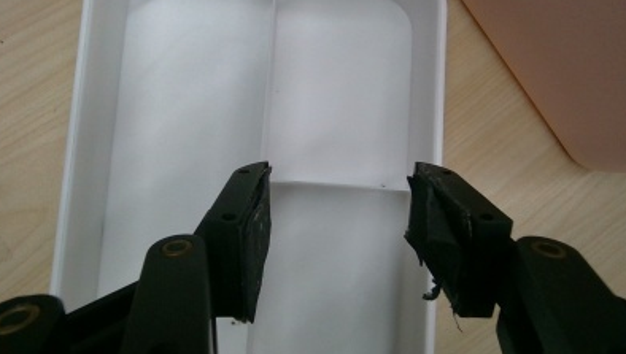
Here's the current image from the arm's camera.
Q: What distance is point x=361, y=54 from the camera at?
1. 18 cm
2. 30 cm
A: 1
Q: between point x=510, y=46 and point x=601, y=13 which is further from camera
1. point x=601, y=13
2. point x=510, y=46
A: 2
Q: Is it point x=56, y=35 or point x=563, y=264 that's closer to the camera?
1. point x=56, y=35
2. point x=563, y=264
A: 2
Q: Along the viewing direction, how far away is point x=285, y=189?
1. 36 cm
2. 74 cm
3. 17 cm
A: 3
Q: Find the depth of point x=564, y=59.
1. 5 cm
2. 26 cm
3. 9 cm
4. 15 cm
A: 4
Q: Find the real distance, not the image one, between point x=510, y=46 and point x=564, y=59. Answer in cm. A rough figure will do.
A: 3 cm
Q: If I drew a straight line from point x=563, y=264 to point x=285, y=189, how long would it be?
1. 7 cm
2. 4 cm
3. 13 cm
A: 3
